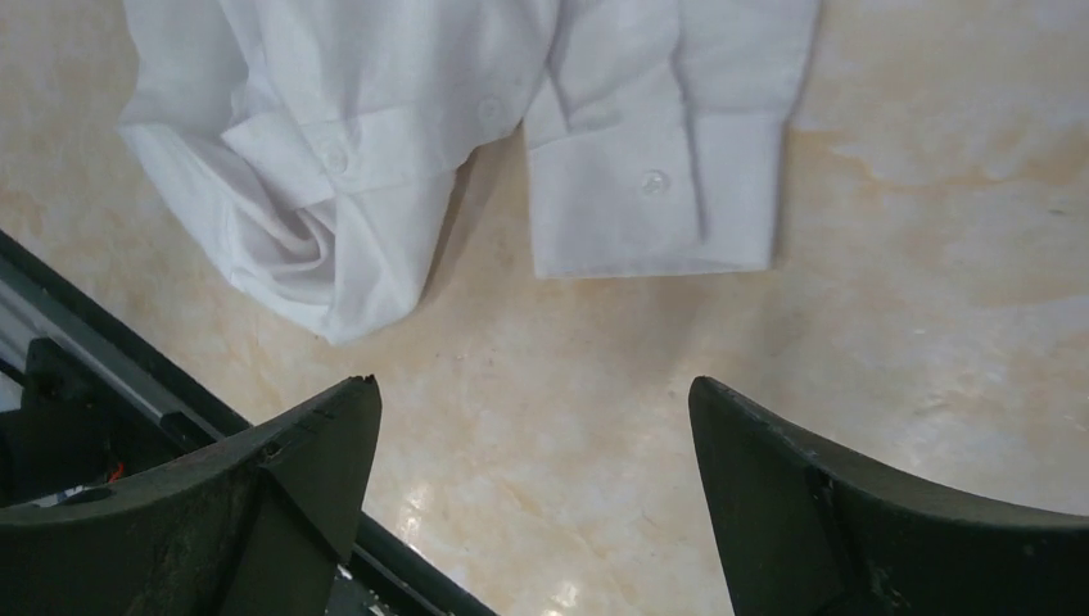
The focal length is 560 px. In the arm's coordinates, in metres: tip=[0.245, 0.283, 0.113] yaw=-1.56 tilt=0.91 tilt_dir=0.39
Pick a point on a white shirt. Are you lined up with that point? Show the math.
White shirt: pixel (315, 105)
Spot straight below the gripper: (631, 351)
Error right in the picture ≈ -0.096 m
Error up in the picture ≈ 0.092 m
Picture right, in the arm's axes = (cos(yaw), sin(yaw)) = (cos(-1.56), sin(-1.56)) = (0.011, -1.000)
Picture up, in the arm's axes = (-sin(yaw), cos(yaw)) = (1.000, 0.011)
Move = error right × picture right + error up × picture up = -0.096 × (0.011, -1.000) + 0.092 × (1.000, 0.011) = (0.091, 0.097) m
Goal = tip + move = (0.245, 0.283) + (0.091, 0.097) = (0.336, 0.380) m
Distance to move = √(0.091² + 0.097²) = 0.133 m
Lined up (within 0.02 m)? 0.133 ≥ 0.02, so no
